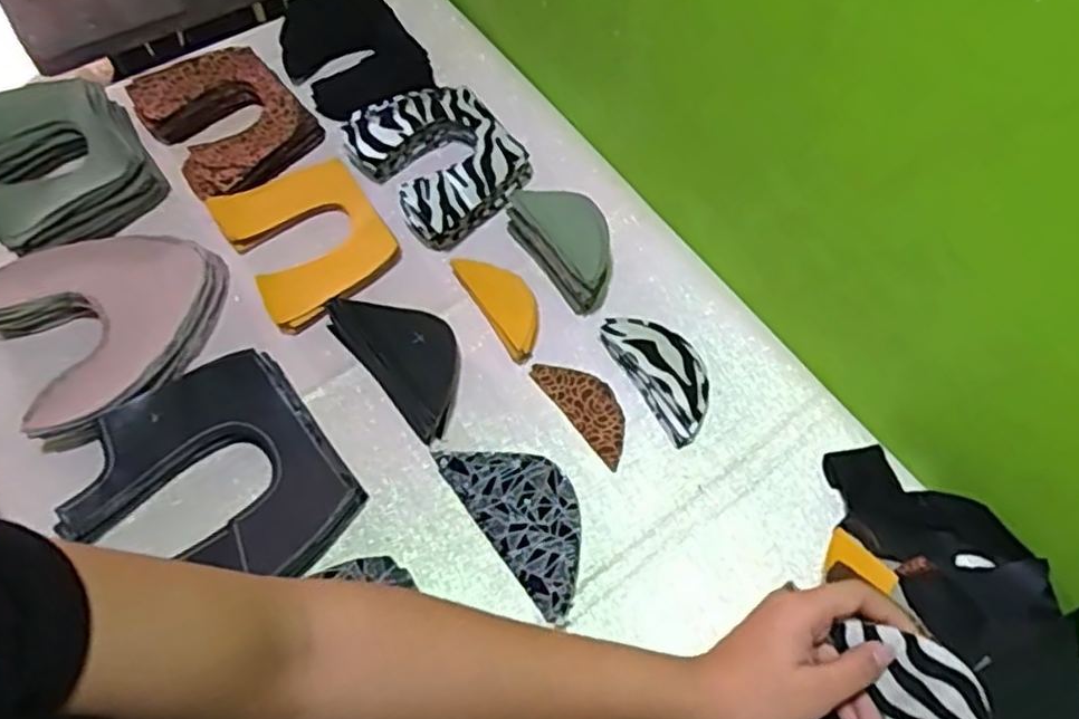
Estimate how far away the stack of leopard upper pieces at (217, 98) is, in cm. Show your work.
Edge pixels: (183, 61), (273, 179)
True span ≈ 14.6 cm
Apparent span = √((273 − 183)² + (179 − 61)²) = 148 px
Focal length ≈ 770 px
Distance = focal length × true span ÷ apparent span = 770 × 14.6 ÷ 148 = 76.0 cm
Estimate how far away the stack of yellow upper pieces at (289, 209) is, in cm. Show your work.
Edge pixels: (217, 197), (297, 333)
True span ≈ 14.3 cm
Apparent span = √((297 − 217)² + (333 − 197)²) = 158 px
Distance = focal length × true span ÷ apparent span = 770 × 14.3 ÷ 158 = 69.7 cm
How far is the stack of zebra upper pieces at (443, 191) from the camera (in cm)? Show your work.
Edge pixels: (370, 105), (477, 229)
True span ≈ 15.7 cm
Apparent span = √((477 − 370)² + (229 − 105)²) = 164 px
Distance = focal length × true span ÷ apparent span = 770 × 15.7 ÷ 164 = 73.7 cm
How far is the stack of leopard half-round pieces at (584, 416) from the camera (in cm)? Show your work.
Edge pixels: (532, 365), (618, 465)
True span ≈ 11.0 cm
Apparent span = √((618 − 532)² + (465 − 365)²) = 132 px
Distance = focal length × true span ÷ apparent span = 770 × 11.0 ÷ 132 = 64.2 cm
